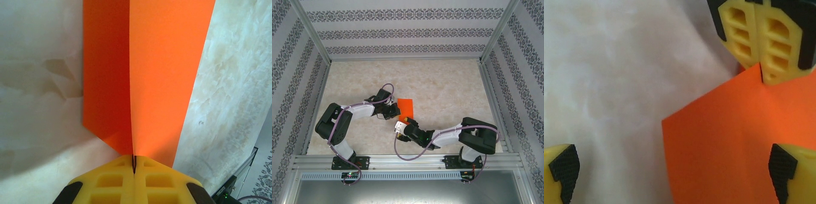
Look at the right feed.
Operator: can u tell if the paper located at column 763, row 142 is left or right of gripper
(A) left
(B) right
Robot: B
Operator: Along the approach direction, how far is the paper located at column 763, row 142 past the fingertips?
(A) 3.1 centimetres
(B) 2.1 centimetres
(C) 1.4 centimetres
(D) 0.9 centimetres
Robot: A
